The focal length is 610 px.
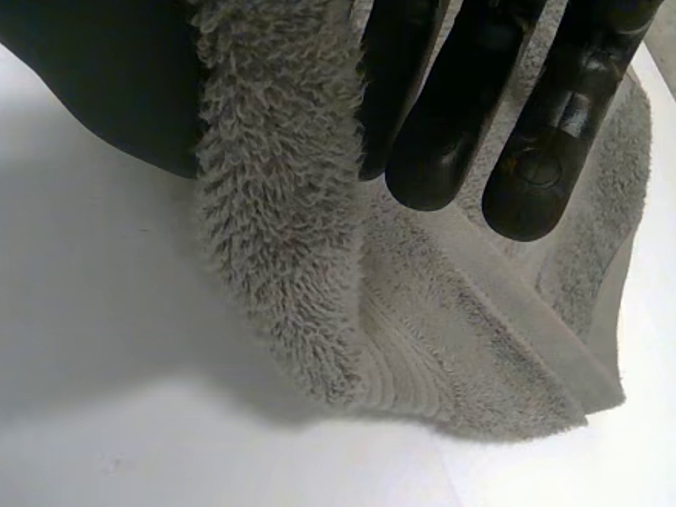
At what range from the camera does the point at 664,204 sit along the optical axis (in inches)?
18.59

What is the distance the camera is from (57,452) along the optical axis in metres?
0.127

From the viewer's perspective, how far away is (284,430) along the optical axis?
16.2 cm

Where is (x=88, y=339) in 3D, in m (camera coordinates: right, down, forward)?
(-0.057, 0.020, 0.140)

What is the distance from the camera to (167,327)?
15.1 cm

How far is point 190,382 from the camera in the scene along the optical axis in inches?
5.94

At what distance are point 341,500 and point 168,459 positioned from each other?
50 mm

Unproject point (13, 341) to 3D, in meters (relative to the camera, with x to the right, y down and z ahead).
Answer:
(-0.070, 0.019, 0.131)

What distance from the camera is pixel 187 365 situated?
0.151 metres

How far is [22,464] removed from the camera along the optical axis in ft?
0.400

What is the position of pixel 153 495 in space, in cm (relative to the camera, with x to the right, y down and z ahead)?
(-4.1, 5.3, 13.6)

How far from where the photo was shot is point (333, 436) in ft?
0.558

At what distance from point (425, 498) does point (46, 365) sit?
0.372 feet

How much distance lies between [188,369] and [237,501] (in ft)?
0.111

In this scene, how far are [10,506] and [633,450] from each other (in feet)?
0.818

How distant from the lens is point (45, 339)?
0.443 ft

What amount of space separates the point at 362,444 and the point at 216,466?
0.147ft
